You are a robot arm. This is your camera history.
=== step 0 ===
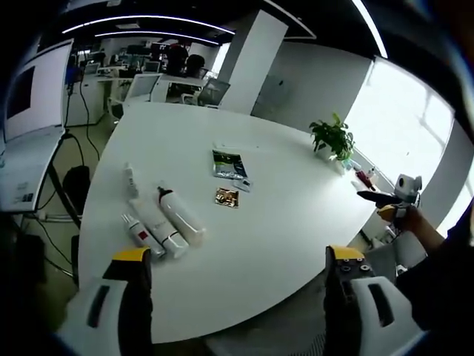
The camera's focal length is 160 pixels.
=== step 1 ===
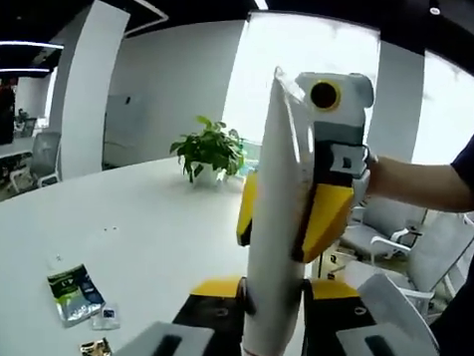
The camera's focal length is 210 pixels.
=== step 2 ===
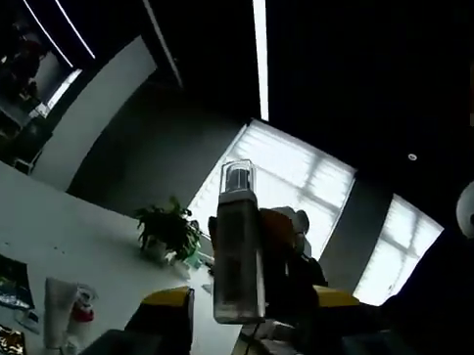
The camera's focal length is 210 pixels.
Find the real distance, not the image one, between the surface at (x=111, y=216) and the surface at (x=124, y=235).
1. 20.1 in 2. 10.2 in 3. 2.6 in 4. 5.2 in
2
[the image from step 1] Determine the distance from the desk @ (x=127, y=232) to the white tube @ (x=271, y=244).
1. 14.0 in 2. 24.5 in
2
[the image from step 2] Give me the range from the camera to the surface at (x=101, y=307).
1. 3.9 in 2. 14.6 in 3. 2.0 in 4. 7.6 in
2
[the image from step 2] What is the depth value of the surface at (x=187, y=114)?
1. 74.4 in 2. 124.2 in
2
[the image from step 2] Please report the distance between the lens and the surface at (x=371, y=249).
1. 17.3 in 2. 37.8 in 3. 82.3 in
3
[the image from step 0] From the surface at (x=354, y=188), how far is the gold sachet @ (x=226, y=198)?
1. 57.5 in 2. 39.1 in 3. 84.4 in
2
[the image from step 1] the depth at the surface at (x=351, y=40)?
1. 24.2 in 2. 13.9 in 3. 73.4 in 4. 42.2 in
3
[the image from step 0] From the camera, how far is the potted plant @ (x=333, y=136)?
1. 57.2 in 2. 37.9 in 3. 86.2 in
2
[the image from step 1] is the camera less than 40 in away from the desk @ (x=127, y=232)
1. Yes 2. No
1
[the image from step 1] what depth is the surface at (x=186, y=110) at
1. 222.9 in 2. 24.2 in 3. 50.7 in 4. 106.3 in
4
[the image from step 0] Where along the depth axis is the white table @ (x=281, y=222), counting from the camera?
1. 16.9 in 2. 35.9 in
1
